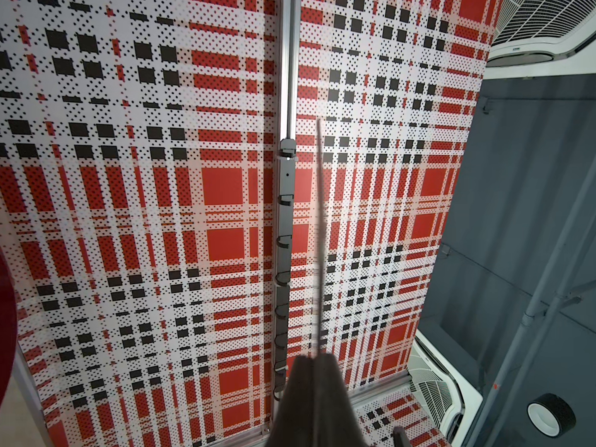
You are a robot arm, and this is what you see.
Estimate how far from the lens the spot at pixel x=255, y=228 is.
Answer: 54.7 cm.
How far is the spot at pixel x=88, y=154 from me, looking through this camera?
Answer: 42.5 cm.
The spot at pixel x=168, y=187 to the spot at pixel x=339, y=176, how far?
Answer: 33.3 cm.
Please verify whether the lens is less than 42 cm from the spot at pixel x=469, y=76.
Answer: No.
